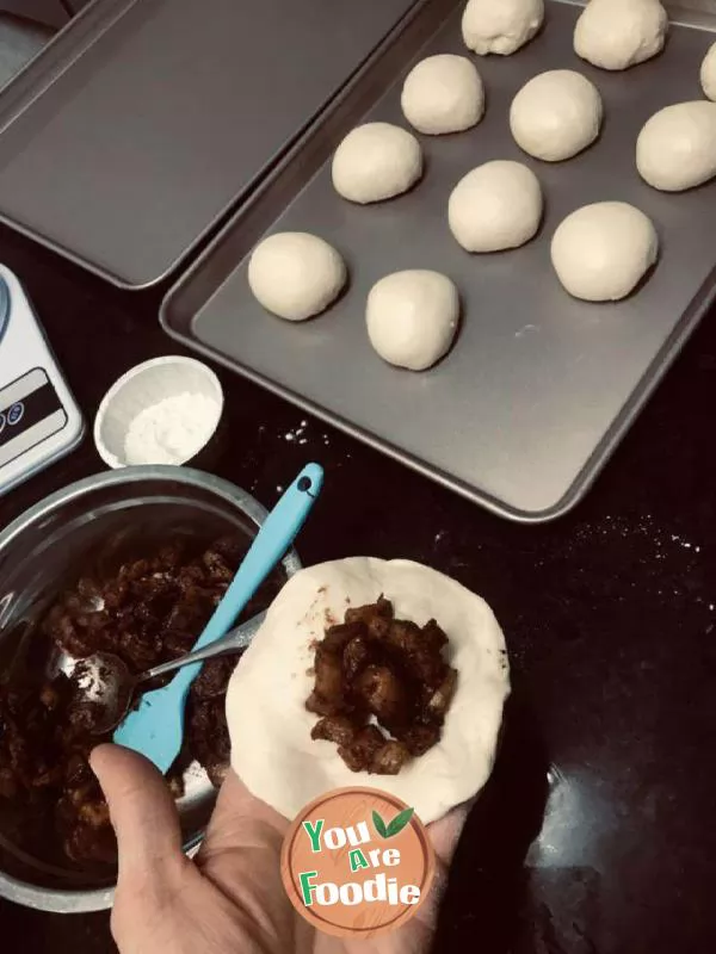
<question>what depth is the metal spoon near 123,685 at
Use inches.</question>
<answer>27.3 in.</answer>
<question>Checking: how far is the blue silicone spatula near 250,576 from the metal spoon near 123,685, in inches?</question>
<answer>3.9 in.</answer>
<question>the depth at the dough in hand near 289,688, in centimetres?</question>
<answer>59.4 cm.</answer>
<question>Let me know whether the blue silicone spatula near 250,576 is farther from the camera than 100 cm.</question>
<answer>No.</answer>
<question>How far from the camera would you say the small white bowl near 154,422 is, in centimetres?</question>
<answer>80.1 cm.</answer>
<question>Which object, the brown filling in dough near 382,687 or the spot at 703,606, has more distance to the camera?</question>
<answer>The spot at 703,606.</answer>
